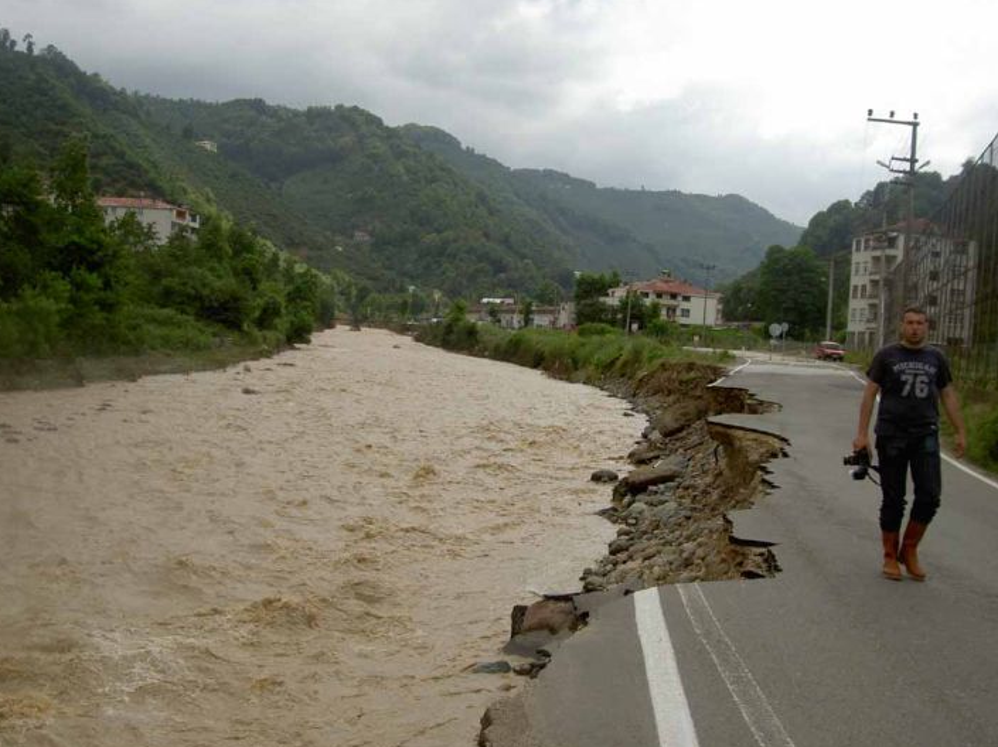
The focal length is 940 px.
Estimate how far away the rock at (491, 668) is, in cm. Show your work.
Edges: (471, 668), (512, 667)
Physical span ≈ 30.5 cm
Apparent span = √((512 - 471)² + (668 - 667)²) = 41 px
Distance = focal length · physical span / apparent span = 940 · 30.5 / 41 = 699.3 cm
